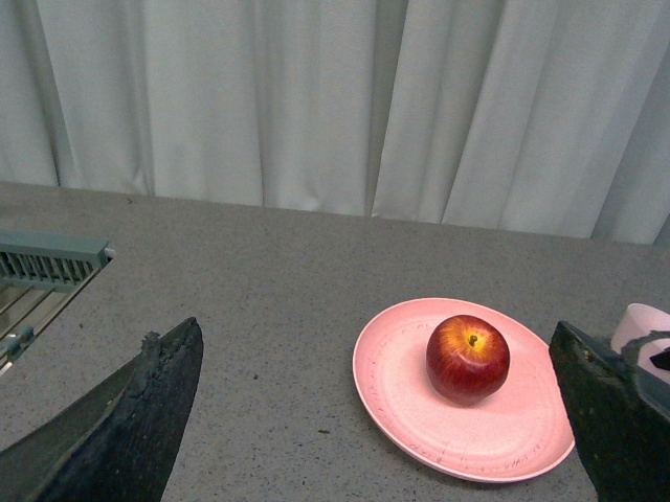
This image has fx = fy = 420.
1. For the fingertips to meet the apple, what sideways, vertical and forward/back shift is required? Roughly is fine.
right: 0.11 m, down: 0.20 m and forward: 0.21 m
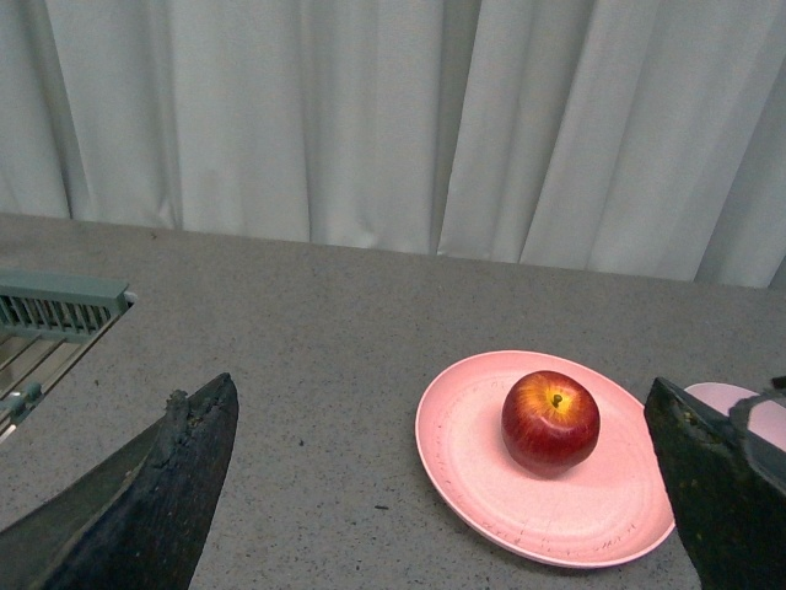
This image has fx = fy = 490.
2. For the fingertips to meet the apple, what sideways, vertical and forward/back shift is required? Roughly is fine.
right: 0.11 m, down: 0.20 m and forward: 0.21 m
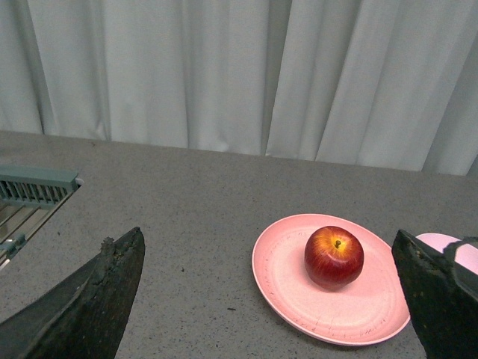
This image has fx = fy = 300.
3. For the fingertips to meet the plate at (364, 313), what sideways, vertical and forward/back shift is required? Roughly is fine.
right: 0.16 m, down: 0.28 m and forward: 0.17 m
